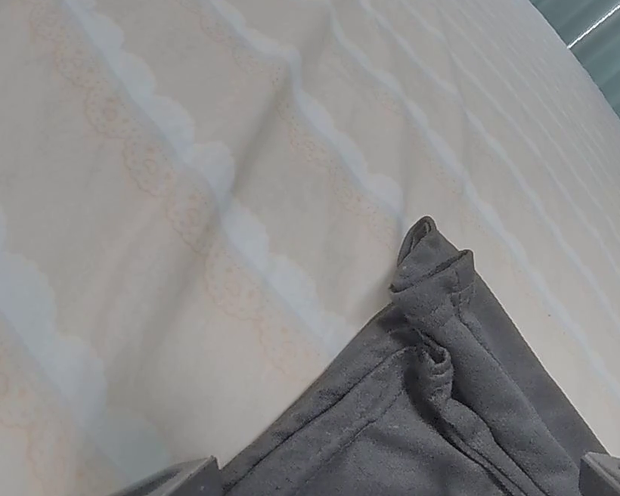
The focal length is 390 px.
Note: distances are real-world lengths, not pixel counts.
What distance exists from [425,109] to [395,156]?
7.0 centimetres

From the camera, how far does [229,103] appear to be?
0.170 metres

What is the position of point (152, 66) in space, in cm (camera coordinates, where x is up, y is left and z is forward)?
(7.8, 7.0, 16.2)

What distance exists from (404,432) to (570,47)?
1.643 metres

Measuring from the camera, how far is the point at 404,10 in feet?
1.097

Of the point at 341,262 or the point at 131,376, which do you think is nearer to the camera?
the point at 131,376

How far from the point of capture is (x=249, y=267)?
0.475 ft

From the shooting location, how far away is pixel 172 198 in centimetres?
13.8

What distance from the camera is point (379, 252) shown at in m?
0.178

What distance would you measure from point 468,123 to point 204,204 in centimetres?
22.9

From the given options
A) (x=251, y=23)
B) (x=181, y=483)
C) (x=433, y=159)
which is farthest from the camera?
(x=433, y=159)

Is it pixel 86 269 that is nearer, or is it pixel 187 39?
pixel 86 269

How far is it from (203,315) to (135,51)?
0.394ft

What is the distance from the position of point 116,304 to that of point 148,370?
0.85 inches

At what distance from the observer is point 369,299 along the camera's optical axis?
0.164 meters

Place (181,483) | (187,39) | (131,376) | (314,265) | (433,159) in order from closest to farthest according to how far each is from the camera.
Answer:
(181,483)
(131,376)
(314,265)
(187,39)
(433,159)

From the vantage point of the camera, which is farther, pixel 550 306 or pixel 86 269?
pixel 550 306

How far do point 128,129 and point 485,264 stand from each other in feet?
0.632

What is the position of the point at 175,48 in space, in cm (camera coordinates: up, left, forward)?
(9.2, 6.5, 17.3)

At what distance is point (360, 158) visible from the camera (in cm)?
20.0

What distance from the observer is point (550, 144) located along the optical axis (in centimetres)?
37.3

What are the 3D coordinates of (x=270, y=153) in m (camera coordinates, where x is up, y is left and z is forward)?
(0.042, 0.018, 0.173)

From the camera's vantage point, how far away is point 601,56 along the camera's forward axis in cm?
111.8
